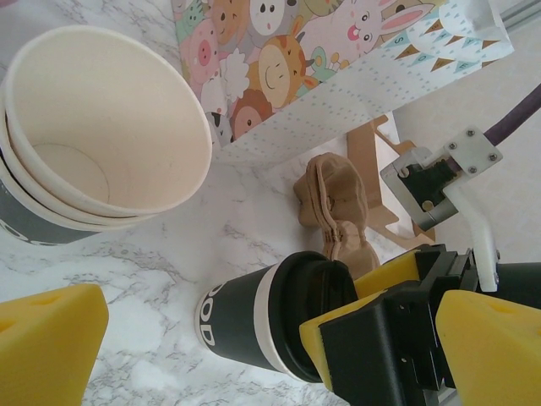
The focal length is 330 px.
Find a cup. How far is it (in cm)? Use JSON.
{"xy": [254, 326], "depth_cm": 22.4}
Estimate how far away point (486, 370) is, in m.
0.075
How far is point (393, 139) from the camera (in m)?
0.779
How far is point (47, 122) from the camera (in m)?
0.189
